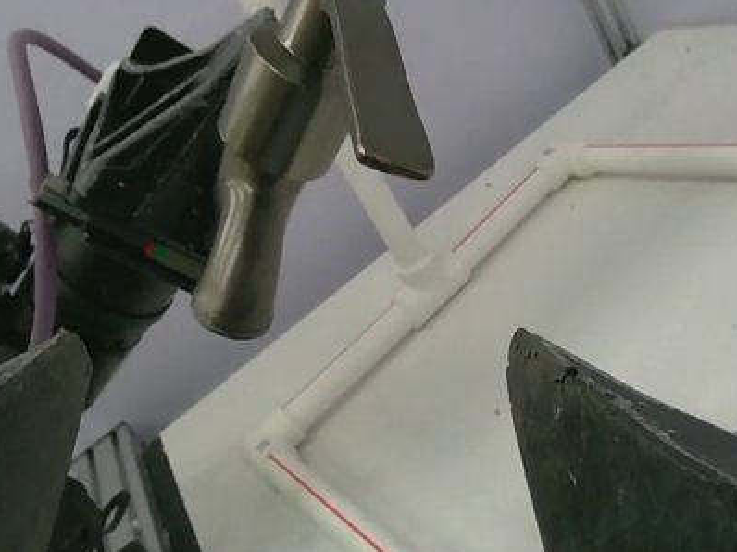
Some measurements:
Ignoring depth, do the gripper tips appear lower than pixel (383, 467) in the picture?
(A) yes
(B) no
B
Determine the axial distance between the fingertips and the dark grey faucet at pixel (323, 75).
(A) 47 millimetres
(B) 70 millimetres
A
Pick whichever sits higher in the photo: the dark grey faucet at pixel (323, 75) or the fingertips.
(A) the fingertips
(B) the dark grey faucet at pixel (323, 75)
B
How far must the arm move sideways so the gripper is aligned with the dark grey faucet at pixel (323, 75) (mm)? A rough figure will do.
Right: 5 millimetres
